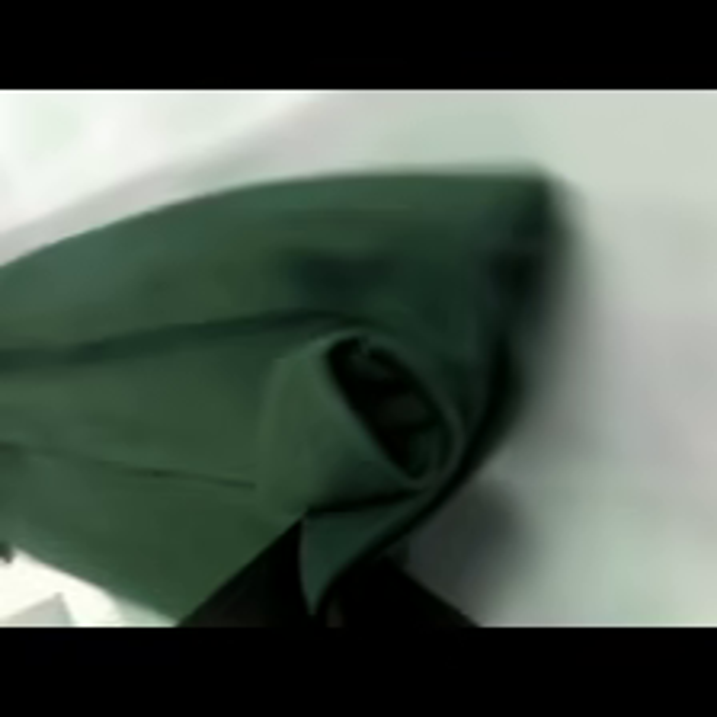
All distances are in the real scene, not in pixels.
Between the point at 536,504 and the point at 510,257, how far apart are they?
6.1cm

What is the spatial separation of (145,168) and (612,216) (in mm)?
158

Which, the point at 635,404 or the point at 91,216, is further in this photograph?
the point at 91,216

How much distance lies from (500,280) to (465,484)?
5.7cm

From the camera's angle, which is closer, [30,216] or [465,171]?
[465,171]

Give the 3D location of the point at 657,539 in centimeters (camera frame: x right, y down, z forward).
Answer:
(7.5, 3.0, 15.9)

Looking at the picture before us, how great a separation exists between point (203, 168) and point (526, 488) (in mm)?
133

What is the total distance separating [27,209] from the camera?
0.313 meters

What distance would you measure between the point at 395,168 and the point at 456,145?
19 millimetres

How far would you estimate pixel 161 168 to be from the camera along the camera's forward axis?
23.8cm

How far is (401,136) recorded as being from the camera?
16.9 cm

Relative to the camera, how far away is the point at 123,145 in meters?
0.249

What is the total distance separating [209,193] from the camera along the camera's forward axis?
0.223 metres

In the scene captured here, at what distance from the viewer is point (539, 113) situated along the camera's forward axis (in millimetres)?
145

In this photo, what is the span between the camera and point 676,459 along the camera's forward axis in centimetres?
14.9

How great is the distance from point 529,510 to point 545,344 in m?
0.044

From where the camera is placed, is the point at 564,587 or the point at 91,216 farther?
the point at 91,216

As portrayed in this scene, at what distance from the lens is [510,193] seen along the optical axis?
6.09 inches

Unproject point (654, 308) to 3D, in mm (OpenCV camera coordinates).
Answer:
(66, -17, 142)

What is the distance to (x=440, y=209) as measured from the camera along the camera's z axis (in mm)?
167

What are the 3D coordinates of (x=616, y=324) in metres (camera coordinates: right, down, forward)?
(0.062, -0.015, 0.148)
